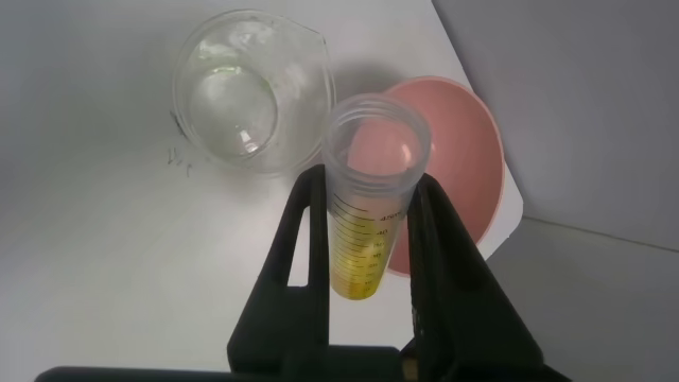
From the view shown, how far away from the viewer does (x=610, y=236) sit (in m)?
0.351

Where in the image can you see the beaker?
(249, 90)

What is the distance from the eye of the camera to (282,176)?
28.6cm

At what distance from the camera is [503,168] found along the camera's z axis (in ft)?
0.941

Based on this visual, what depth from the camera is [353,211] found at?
11.5 cm

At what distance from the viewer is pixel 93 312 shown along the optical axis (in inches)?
9.53

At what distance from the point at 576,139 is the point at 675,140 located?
2.66 inches

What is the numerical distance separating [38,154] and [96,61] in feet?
0.230

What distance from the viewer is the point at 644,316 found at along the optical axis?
36.2 cm

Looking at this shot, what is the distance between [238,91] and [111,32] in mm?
87

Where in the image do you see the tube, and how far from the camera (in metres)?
[365,212], 0.114 metres

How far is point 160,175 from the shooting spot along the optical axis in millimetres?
248

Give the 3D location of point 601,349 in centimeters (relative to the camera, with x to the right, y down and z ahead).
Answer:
(34.9, 20.5, 45.1)

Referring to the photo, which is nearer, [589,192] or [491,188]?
[491,188]

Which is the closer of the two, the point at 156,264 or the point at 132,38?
the point at 132,38

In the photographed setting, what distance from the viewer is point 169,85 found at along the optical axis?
0.243 m

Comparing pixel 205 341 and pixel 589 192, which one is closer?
pixel 205 341

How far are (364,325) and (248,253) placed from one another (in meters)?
0.141

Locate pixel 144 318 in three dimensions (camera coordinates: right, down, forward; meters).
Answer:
(-0.144, 0.093, 0.257)
